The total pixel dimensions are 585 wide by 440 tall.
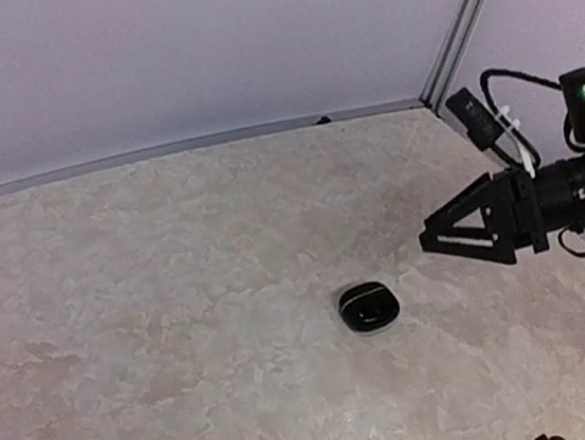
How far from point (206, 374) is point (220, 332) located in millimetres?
43

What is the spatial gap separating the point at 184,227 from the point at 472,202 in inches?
10.85

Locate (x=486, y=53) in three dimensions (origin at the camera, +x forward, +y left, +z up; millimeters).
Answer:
(775, -322, 278)

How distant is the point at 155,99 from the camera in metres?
0.574

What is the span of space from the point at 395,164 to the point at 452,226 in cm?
26.9

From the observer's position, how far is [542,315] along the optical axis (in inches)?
20.08

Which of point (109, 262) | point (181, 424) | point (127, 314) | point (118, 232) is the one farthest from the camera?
point (118, 232)

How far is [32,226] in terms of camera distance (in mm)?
458

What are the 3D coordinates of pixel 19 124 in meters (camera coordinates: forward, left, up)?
(0.485, 0.293, 0.102)

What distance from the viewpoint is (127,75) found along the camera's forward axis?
0.528 metres

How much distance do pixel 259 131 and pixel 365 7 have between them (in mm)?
227

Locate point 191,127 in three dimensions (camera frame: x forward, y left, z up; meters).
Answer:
(0.633, 0.128, 0.118)

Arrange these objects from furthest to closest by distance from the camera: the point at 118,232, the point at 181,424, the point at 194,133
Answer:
the point at 194,133
the point at 118,232
the point at 181,424

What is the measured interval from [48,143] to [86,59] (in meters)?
0.106

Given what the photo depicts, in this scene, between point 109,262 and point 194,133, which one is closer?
point 109,262

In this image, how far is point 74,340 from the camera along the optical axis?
1.248 feet

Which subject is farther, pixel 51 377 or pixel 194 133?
pixel 194 133

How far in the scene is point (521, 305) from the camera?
20.30 inches

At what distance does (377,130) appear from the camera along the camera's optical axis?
0.726 m

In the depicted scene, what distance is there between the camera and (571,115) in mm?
364

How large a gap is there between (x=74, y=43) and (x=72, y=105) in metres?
0.073

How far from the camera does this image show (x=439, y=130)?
77.2cm

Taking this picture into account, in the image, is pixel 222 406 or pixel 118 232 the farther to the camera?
pixel 118 232
